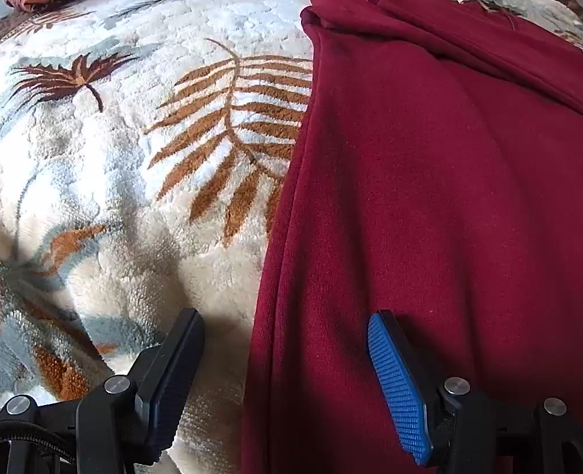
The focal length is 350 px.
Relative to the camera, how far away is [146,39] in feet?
0.771

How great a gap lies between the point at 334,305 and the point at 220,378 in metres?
0.047

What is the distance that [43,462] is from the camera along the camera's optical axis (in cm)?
5.4

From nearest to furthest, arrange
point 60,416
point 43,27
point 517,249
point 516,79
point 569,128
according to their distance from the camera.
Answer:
point 60,416 → point 517,249 → point 569,128 → point 516,79 → point 43,27

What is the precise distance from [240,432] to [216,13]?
0.314m

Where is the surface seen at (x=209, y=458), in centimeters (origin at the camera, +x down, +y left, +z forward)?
(7.2, 2.6, 9.7)

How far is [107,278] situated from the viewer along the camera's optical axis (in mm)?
119

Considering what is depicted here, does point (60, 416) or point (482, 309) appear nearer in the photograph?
point (60, 416)

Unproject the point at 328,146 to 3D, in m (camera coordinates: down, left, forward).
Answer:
(-0.042, -0.017, 0.160)

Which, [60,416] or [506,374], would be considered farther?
[506,374]

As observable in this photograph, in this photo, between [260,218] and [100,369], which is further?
[260,218]

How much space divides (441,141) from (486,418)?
0.468ft

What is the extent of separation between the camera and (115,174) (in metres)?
0.151

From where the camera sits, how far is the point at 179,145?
16.5 centimetres

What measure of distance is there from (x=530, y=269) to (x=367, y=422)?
0.304 ft

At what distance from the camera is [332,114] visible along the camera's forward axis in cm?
17.4

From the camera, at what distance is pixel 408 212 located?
144mm

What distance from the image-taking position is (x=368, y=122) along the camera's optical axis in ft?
0.576

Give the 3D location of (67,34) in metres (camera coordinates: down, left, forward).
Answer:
(-0.198, 0.218, 0.254)

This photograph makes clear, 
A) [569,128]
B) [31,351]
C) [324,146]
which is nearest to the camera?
[31,351]

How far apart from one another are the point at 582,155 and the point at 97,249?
30.1 centimetres

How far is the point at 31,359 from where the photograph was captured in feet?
0.336

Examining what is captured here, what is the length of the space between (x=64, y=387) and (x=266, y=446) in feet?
0.253
